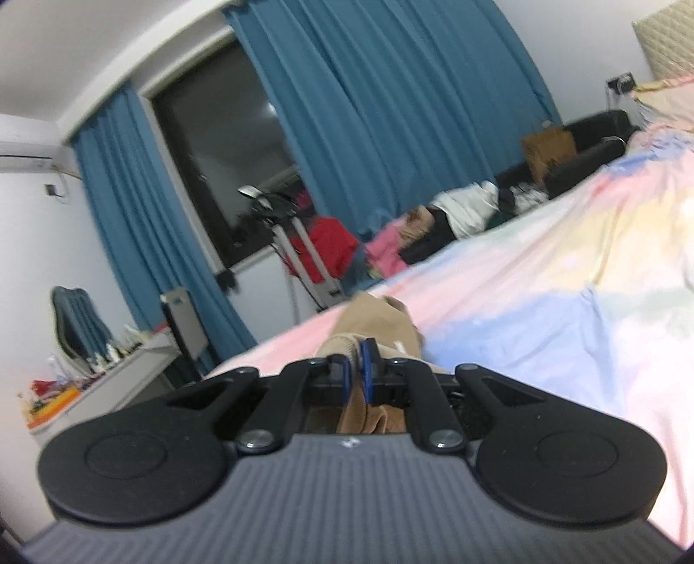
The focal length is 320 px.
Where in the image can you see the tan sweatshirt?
(373, 323)

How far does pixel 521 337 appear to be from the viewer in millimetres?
346

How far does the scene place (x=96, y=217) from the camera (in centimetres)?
167.8

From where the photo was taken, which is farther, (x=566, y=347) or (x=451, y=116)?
(x=451, y=116)

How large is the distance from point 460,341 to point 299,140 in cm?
149.8

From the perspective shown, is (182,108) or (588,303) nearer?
(588,303)

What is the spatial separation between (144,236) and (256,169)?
84.1cm

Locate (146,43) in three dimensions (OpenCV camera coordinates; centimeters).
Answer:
(-129.3, -143.5, 132.6)

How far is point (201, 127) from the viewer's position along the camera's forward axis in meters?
1.805

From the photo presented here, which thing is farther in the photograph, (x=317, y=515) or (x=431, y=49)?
(x=431, y=49)

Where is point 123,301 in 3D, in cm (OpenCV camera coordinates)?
(-153.6, 20.1, 176.9)

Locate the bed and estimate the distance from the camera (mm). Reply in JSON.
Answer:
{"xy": [542, 304], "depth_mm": 380}

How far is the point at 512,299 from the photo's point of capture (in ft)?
1.420

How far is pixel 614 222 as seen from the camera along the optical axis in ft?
1.409

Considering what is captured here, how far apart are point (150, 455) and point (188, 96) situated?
2.348 m

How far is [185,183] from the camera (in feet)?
6.137

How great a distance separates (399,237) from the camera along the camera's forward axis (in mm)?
1476

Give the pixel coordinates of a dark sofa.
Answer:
(586,148)

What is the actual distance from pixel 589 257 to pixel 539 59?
171.6 cm

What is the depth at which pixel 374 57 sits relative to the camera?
1.507 meters
